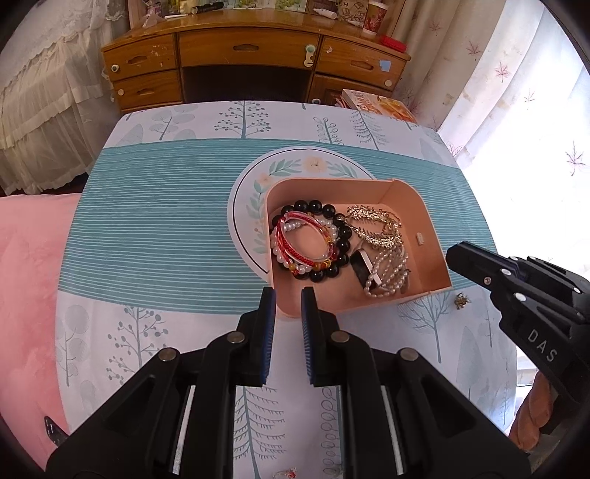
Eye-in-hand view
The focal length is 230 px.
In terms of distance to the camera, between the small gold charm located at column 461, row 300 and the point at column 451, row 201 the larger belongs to the point at column 451, row 201.
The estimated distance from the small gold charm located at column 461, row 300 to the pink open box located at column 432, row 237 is one hundred seven millimetres.
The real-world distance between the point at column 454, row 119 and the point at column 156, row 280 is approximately eight hundred fourteen millimetres.
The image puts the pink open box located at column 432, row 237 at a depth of two hundred eleven millimetres.
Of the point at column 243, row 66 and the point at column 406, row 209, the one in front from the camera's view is the point at column 406, row 209.
